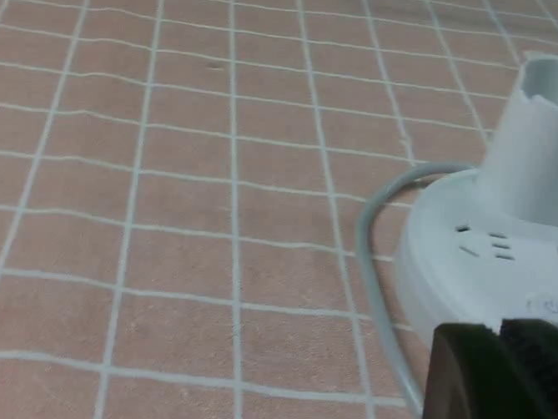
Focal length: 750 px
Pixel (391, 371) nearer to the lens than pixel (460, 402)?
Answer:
no
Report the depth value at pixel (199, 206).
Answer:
About 35.6 centimeters.
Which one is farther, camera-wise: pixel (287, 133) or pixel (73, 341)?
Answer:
It would be pixel (287, 133).
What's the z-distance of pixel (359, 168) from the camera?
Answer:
Approximately 40.3 centimeters.
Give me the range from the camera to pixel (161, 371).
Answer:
It's about 28.0 centimeters away.
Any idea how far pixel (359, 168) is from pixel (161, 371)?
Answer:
It's about 17.1 centimeters.
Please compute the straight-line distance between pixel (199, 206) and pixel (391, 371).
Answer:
Somewhere around 11.7 centimeters.
